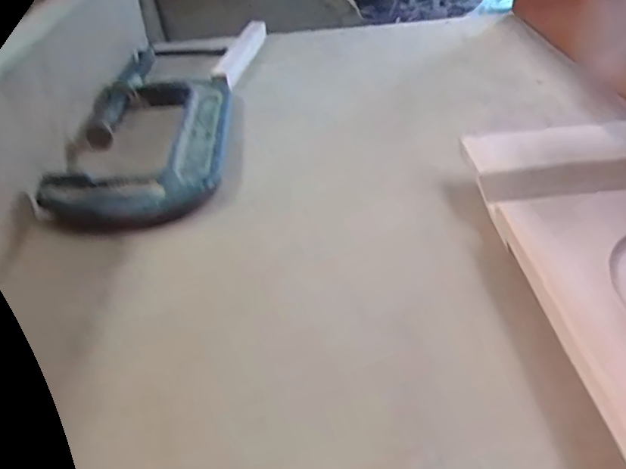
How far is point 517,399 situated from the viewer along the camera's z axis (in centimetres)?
24.2

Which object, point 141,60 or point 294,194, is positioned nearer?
point 294,194

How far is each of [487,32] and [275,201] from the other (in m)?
0.396

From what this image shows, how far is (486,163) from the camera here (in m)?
0.323

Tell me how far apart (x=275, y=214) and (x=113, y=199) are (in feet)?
0.370

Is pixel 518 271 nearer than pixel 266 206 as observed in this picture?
Yes

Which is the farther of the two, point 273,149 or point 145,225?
point 273,149

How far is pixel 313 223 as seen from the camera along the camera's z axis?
0.364m

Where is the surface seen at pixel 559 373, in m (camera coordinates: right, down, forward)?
(0.114, 0.064, 0.248)

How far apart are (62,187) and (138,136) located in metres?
0.142

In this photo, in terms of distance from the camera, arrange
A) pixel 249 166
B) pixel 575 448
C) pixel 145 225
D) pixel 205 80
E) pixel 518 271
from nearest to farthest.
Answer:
pixel 575 448 < pixel 518 271 < pixel 145 225 < pixel 249 166 < pixel 205 80

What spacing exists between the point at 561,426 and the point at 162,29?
3.985ft

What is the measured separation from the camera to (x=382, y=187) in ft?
1.252

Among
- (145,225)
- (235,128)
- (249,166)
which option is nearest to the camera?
(145,225)

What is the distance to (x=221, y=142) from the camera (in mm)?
427

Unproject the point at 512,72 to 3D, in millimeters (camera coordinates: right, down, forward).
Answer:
(199, -162, 533)

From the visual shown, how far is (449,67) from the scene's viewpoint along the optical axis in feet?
1.871

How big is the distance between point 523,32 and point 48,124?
501mm

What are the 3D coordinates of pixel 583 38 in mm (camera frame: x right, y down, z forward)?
(373, -270, 736)

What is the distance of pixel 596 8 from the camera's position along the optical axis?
2.357 feet

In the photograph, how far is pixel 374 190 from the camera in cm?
38.1

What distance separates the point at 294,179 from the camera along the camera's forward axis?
15.52 inches

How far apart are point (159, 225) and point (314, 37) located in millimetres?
404
